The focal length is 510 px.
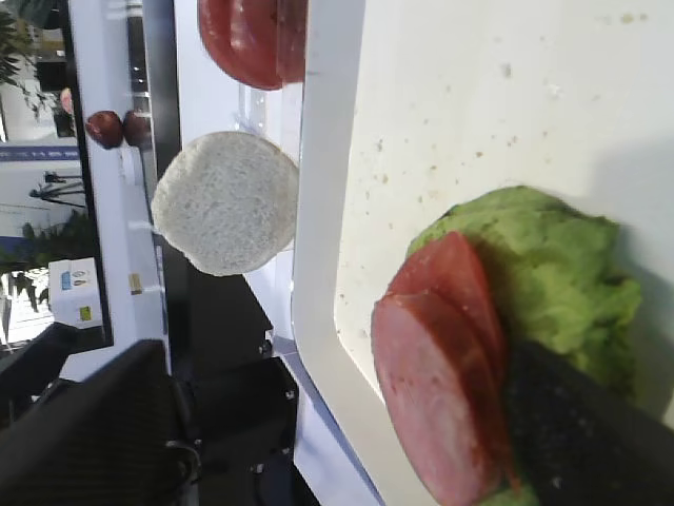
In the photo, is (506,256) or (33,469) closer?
(33,469)

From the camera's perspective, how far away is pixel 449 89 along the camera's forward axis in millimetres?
188

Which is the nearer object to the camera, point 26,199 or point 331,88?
point 331,88

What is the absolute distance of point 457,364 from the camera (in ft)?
0.429

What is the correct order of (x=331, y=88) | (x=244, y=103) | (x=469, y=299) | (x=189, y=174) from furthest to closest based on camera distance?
(x=244, y=103) → (x=189, y=174) → (x=331, y=88) → (x=469, y=299)

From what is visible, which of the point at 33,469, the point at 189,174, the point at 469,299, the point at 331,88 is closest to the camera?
the point at 33,469

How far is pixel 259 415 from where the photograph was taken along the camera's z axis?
468 mm

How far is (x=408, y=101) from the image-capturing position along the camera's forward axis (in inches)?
8.38

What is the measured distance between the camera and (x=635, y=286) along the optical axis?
119mm

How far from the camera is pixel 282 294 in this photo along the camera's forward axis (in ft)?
1.316

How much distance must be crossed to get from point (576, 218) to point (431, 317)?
4.6cm

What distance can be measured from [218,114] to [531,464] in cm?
45.8

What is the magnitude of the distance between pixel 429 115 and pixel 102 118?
43.02 inches

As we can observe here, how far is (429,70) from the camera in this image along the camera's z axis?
197 millimetres

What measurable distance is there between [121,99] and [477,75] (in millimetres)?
1376

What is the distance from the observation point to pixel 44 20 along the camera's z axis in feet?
11.878

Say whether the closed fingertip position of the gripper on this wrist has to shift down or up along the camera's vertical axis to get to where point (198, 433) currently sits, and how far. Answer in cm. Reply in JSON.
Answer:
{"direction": "down", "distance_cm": 13.4}

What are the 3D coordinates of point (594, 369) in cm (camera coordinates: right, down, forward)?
(6.2, 3.2, 12.6)

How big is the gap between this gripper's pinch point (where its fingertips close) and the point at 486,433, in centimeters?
3.9

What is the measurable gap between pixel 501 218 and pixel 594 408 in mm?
74

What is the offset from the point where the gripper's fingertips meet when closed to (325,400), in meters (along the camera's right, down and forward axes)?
(-0.007, 0.055, 0.158)

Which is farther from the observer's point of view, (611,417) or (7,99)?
(7,99)

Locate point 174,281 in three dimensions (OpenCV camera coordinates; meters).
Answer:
(-0.280, 0.076, 0.872)

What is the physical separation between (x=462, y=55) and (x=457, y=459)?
0.425 ft

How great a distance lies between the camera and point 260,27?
25.5 centimetres

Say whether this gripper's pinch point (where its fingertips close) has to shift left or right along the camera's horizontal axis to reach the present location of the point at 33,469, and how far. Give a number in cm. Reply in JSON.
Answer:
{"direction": "left", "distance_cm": 4.1}

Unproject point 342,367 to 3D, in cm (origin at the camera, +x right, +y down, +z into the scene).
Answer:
(0.2, 7.4, 29.4)
